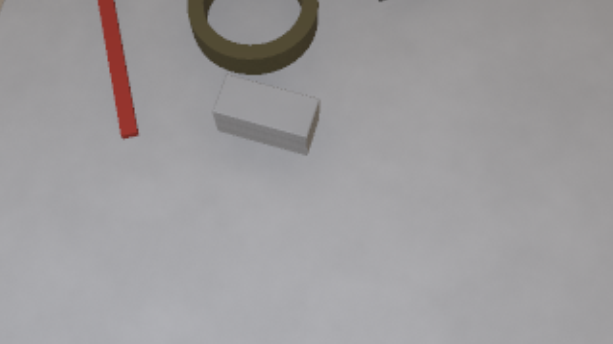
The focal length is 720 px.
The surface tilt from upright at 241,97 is 90°.
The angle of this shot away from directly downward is 21°.
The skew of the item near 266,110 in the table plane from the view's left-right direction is 17°.
